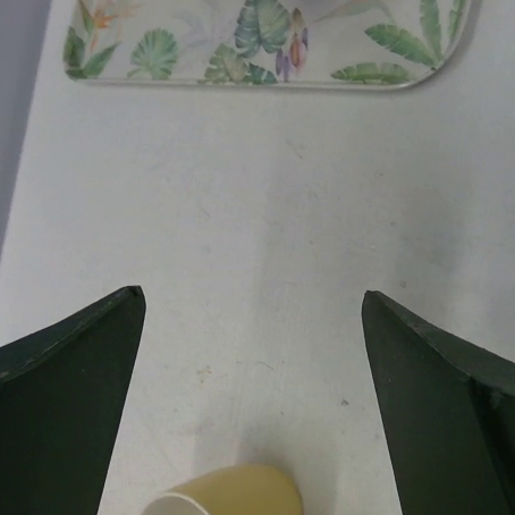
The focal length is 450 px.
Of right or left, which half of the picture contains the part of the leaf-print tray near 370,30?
Right.
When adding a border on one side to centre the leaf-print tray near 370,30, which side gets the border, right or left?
Right.
